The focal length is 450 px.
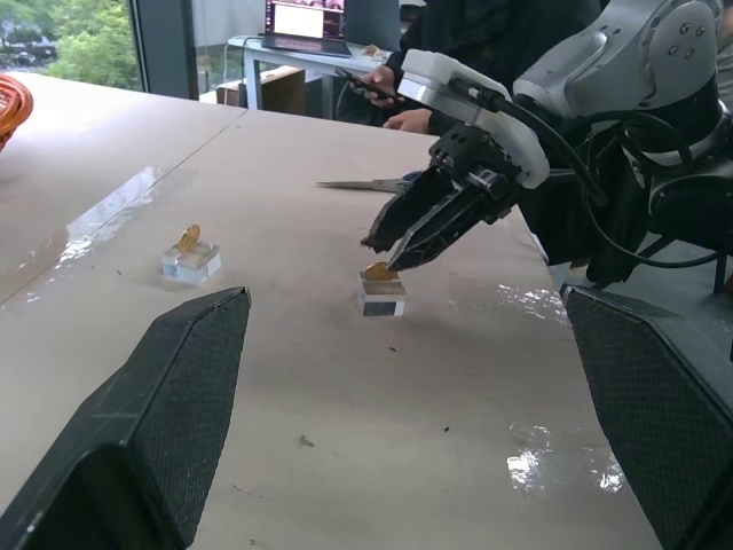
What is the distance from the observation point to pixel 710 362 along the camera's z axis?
0.212 feet

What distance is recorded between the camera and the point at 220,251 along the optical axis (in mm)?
354

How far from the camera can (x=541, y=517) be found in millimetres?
201

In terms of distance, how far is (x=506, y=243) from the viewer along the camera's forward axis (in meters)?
0.419

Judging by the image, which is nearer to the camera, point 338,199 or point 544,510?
point 544,510

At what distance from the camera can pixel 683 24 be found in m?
0.237

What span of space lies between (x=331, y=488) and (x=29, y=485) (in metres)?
0.165

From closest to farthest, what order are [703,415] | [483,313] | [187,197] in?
1. [703,415]
2. [483,313]
3. [187,197]

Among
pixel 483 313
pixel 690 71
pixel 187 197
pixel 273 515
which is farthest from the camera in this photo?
pixel 187 197

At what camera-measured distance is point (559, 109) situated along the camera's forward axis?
10.45 inches

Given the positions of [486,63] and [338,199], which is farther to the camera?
[486,63]

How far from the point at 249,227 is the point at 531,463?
282mm

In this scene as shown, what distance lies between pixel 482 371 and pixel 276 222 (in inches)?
8.85

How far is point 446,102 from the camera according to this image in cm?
24.0

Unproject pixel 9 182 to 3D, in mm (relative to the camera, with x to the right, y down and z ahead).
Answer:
(-332, -86, 415)

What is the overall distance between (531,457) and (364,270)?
158 mm

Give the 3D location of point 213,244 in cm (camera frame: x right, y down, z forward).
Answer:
(-11.4, -2.3, 33.5)

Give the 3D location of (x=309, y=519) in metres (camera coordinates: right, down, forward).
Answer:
(-0.024, 0.102, 0.187)

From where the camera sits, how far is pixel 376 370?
0.869 feet

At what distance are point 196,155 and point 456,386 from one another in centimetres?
41.2

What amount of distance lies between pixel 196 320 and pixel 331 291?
0.250 m

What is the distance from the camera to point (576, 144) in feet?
0.918

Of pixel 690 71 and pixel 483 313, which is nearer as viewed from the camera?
pixel 690 71
